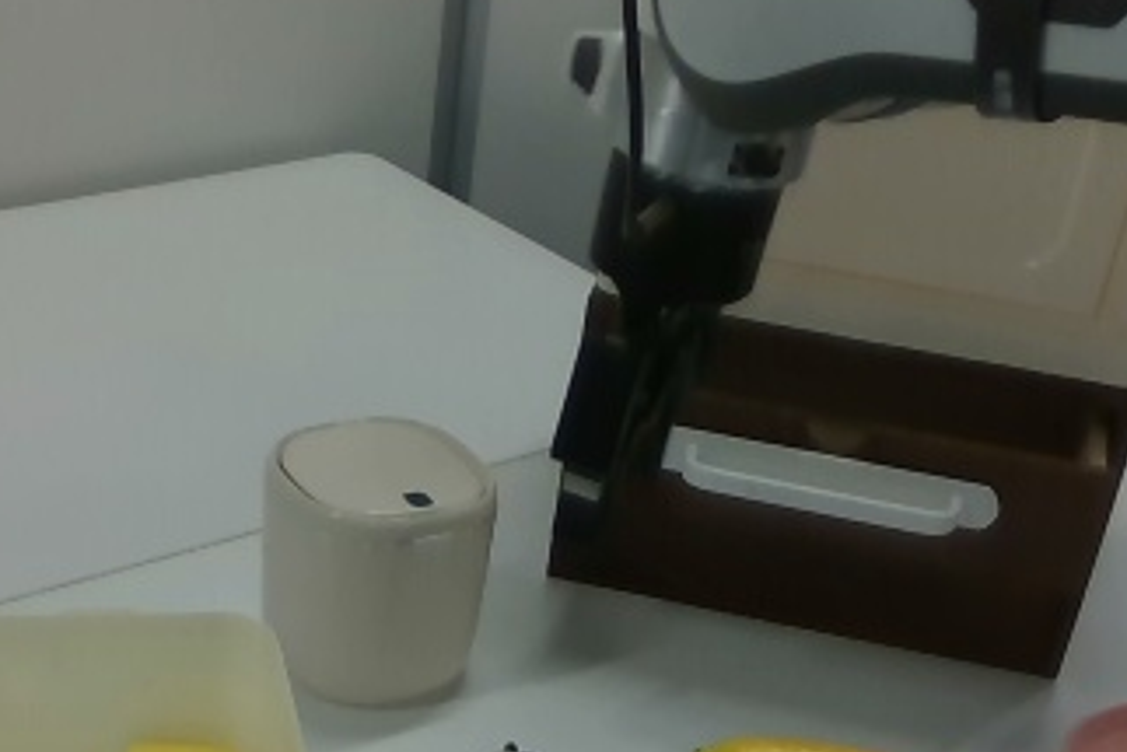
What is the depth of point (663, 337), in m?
0.920
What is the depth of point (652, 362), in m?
0.920
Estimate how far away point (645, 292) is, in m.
0.902
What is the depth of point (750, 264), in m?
0.906
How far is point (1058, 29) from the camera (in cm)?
65.3
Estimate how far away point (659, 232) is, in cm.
88.8
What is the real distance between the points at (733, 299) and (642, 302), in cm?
4.0
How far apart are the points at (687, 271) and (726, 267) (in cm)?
1.7
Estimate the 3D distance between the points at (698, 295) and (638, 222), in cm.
4.0
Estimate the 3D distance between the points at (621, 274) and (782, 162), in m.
0.081
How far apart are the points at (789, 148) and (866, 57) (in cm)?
17.3
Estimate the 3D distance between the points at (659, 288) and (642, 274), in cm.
0.9
